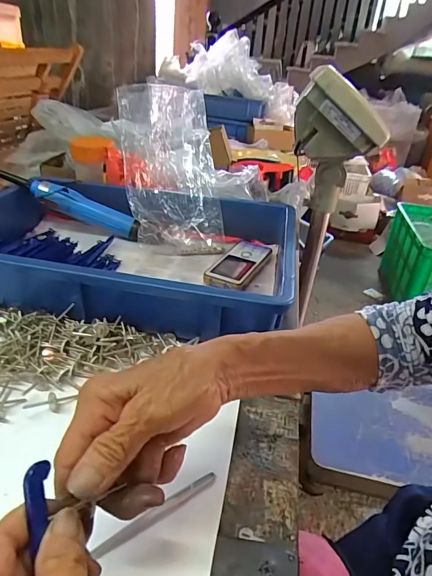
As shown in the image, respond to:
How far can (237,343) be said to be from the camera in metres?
0.26

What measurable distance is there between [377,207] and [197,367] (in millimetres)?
2750

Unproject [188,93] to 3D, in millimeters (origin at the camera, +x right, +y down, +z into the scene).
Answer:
(-45, -321, 658)

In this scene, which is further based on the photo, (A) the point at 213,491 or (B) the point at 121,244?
(B) the point at 121,244

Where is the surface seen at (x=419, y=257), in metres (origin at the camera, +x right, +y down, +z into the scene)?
(0.865, -0.131, 1.688)

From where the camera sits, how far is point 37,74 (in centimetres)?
143.4

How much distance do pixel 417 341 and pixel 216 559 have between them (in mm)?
215

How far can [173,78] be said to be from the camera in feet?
7.10

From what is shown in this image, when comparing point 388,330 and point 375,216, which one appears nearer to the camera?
point 388,330

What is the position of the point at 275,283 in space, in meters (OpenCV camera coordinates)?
(0.081, -0.006, 0.544)

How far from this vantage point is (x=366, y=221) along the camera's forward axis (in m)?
2.68

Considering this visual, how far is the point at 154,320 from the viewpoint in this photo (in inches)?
17.08

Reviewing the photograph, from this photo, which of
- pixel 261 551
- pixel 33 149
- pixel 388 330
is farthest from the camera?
pixel 33 149

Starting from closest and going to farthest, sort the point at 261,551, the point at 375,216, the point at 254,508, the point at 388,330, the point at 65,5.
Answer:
the point at 261,551 → the point at 254,508 → the point at 388,330 → the point at 65,5 → the point at 375,216

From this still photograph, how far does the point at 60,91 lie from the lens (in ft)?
5.46

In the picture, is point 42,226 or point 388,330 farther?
point 42,226

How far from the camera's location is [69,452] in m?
0.22

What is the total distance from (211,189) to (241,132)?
1244 millimetres

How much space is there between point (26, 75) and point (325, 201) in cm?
125.8

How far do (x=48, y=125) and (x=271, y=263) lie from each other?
2.105 feet

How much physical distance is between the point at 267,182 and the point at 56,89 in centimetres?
121.3

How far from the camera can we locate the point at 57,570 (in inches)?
6.62

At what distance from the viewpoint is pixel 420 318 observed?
31.3 cm
